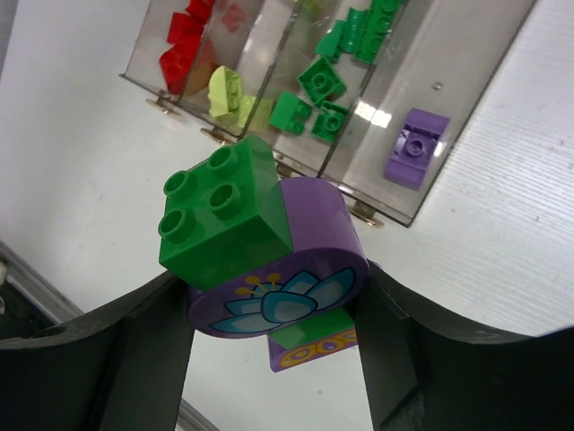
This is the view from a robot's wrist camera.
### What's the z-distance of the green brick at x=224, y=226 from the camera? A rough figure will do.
9 cm

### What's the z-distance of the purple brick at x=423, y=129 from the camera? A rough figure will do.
28 cm

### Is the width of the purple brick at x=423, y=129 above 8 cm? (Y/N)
N

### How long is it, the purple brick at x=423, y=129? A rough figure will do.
6 cm

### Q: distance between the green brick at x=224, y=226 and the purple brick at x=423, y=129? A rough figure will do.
24 cm

